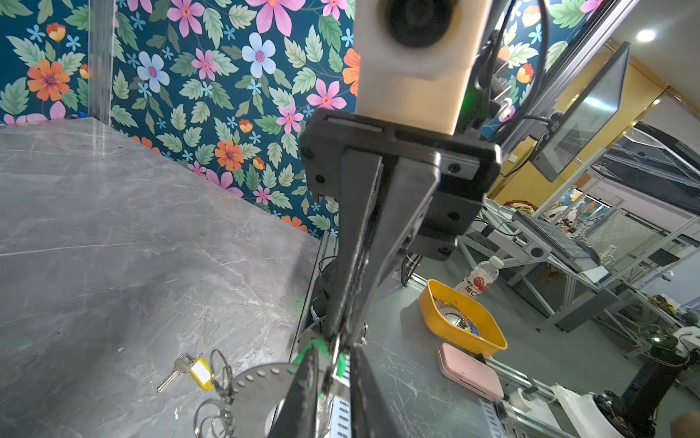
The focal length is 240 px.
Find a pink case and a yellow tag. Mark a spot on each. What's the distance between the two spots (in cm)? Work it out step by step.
Pink case: at (460, 367), depth ≈ 57.9 cm
Yellow tag: at (200, 371), depth ≈ 35.6 cm
Gap in the image plane ≈ 50.7 cm
Depth gap = 57.9 - 35.6 = 22.3 cm
Distance = sqrt(gap in the image plane^2 + depth gap^2) = sqrt(50.7^2 + 22.3^2) = 55.4 cm
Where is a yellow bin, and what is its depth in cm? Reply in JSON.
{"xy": [489, 344], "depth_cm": 64.1}
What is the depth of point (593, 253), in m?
0.68
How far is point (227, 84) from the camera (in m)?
0.65
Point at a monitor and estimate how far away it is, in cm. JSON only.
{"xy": [594, 108], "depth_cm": 49.8}
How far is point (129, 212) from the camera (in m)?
0.50
